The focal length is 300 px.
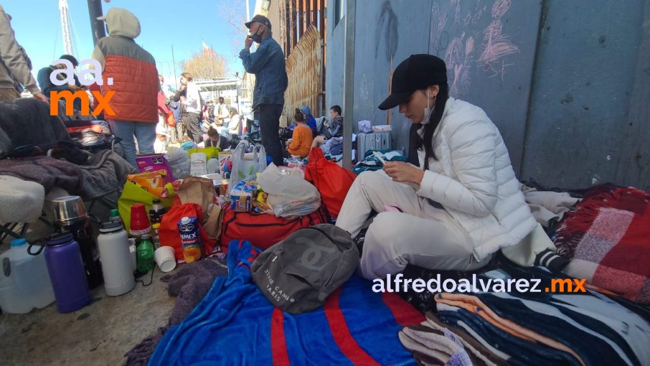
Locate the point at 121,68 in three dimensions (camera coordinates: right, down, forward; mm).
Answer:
(-2376, -1338, 3549)

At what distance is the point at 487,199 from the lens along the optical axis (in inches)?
59.5

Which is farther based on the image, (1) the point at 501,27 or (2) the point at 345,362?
(1) the point at 501,27

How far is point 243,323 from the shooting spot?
5.21 feet

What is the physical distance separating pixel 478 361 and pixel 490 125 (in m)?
1.11

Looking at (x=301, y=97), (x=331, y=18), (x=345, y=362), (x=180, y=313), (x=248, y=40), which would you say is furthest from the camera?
(x=301, y=97)

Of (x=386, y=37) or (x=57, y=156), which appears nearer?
(x=57, y=156)

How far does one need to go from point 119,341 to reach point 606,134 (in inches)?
120

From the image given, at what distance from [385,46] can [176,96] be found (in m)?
7.12

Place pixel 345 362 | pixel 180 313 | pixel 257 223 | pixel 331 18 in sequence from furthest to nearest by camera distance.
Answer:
1. pixel 331 18
2. pixel 257 223
3. pixel 180 313
4. pixel 345 362

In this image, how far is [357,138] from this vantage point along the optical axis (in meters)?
5.05

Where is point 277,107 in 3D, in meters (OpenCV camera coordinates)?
(-0.67, -1.08, 4.32)

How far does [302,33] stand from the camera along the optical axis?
13.0 m

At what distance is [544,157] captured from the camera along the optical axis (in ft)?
7.54

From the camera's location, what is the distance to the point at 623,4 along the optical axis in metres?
1.78

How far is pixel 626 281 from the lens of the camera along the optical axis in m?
1.26

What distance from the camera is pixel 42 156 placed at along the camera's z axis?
2.59 meters

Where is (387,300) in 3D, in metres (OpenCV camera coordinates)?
(0.36, 0.69, 1.77)

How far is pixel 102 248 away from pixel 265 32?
3328mm

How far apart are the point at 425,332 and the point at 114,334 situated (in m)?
1.56

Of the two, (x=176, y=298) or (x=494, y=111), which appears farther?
(x=494, y=111)

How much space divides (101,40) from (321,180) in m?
3.08

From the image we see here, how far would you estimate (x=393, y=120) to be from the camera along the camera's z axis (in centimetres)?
521
